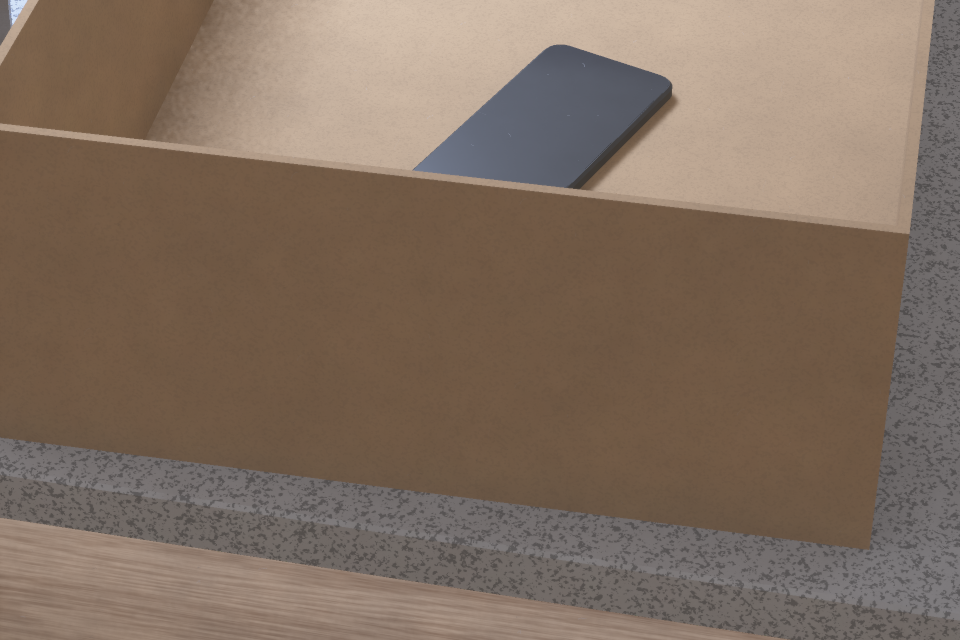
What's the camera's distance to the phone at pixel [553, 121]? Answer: 4.9 feet
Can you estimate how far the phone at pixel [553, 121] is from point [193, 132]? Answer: 0.6 feet
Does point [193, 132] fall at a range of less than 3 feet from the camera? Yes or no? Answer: no
